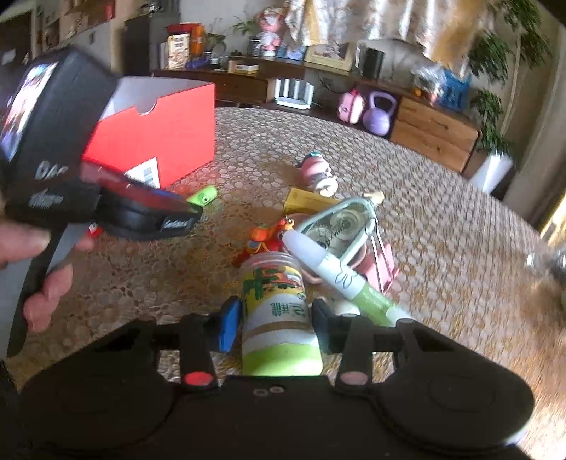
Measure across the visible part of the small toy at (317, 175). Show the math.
Real size: about 3.5 cm
Edge pixels: (305, 183), (330, 169)
Size in the image = sqrt((330 - 305)^2 + (183 - 169)^2) = 29 px
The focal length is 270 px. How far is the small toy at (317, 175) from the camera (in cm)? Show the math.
Depth = focal length * real size / size in the image = 270 * 3.5 / 29 = 32.6 cm
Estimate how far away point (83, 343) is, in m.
0.146
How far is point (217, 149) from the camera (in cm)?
37.2
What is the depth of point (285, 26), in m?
1.412
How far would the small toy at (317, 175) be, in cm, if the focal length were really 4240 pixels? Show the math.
Depth = focal length * real size / size in the image = 4240 * 3.5 / 29 = 511.7 cm
